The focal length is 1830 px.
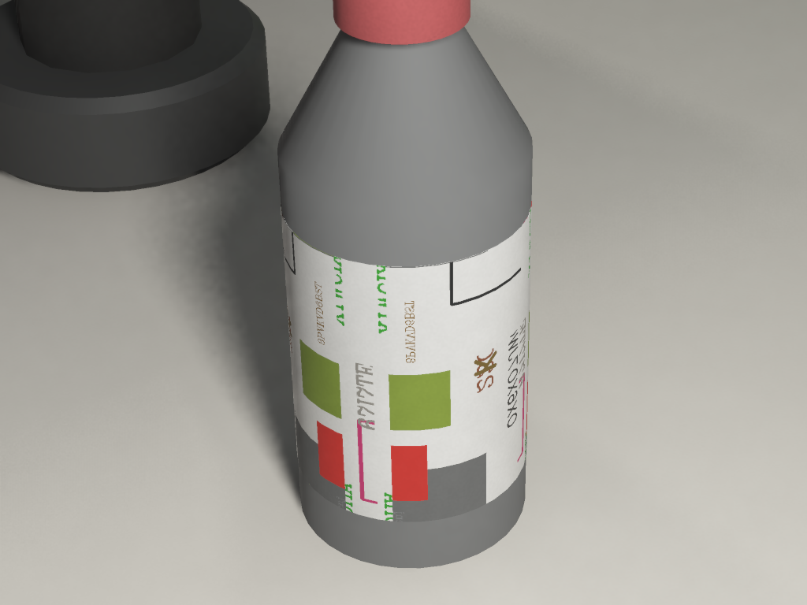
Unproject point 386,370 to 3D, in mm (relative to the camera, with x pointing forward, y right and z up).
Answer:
(417, -4, -16)

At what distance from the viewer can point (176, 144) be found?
60.0 cm

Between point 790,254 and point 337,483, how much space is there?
19.3 cm

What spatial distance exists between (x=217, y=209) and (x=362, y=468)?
18.2cm

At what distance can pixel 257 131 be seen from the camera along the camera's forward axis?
2.064 feet

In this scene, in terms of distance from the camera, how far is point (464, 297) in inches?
16.12

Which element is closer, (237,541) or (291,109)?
(237,541)

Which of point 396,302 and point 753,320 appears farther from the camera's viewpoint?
point 753,320

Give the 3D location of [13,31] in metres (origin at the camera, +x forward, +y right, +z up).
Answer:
(0.630, -0.134, 0.093)

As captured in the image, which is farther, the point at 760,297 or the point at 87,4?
the point at 87,4

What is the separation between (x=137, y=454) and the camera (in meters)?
0.490

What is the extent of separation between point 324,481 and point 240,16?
0.241 m

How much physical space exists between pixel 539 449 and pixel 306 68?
0.791 ft

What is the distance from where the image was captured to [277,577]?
44.9 centimetres

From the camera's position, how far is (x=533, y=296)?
1.804ft

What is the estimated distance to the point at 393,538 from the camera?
0.446 metres

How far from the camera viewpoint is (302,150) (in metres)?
0.404

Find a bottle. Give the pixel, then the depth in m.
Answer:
[407,287], 0.404 m
